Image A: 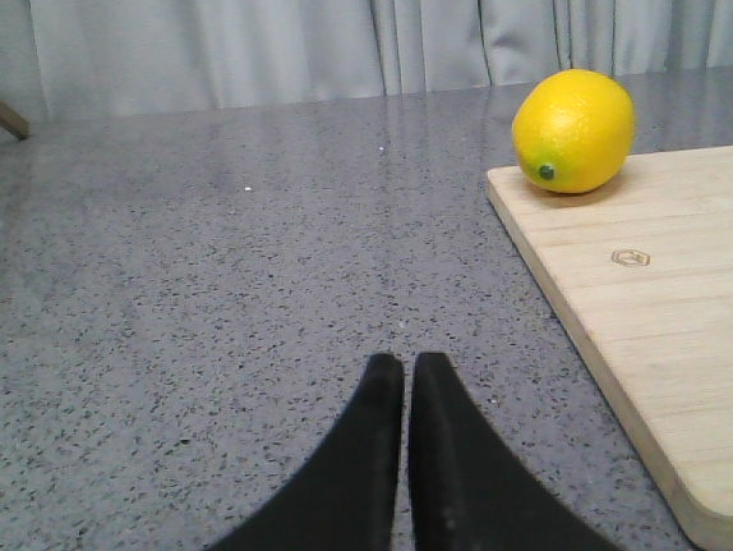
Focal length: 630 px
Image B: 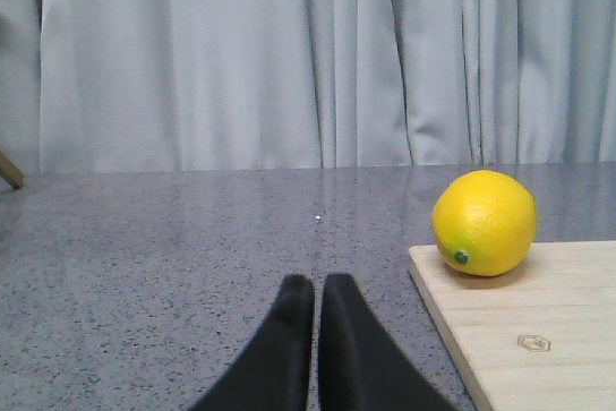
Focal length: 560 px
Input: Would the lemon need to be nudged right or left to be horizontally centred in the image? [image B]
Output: Left
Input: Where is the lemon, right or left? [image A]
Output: Right
